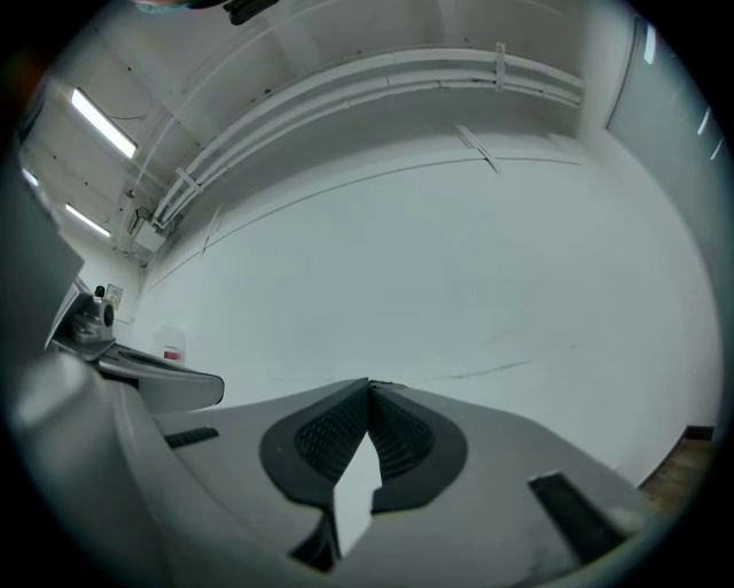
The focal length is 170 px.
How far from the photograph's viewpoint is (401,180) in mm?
996

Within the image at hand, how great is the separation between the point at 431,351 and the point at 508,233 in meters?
0.685

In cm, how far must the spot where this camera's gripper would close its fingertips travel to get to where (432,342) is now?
59.9

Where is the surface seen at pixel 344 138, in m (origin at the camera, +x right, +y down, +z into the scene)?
(-0.251, -1.648, 1.493)

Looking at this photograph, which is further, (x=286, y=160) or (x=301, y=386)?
(x=286, y=160)

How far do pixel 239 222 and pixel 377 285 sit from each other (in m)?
1.605

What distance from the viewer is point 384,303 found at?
740mm

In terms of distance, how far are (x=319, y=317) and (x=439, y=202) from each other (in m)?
0.880

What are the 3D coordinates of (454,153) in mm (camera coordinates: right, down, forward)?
(625, -1003, 978)

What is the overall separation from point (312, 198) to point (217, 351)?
129.6 cm

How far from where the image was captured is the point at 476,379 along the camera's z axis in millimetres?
535

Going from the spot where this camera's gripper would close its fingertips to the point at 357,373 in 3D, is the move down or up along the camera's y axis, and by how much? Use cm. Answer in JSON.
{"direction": "down", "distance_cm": 27.6}

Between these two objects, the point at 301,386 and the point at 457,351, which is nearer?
the point at 457,351

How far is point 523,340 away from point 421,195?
887 mm

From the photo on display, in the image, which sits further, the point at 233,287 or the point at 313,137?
the point at 313,137

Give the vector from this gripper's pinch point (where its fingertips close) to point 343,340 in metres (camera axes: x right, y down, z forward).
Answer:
(-0.099, 0.156, 0.622)

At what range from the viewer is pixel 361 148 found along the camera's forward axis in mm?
1307

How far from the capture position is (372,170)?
1108mm

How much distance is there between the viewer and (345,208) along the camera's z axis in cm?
102.8

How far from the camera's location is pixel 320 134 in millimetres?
1691

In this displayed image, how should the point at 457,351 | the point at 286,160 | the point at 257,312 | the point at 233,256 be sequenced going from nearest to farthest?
the point at 457,351
the point at 257,312
the point at 233,256
the point at 286,160

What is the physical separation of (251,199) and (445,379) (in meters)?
2.245

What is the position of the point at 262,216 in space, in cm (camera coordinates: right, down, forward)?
(-92.4, -66.0, 130.6)

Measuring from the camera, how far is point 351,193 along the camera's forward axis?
1.071 m

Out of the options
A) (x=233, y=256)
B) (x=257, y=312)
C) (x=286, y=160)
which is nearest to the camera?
(x=257, y=312)

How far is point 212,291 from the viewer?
1172 mm

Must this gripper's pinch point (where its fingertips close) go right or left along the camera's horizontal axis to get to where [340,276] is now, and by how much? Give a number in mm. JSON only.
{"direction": "left", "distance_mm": 133}
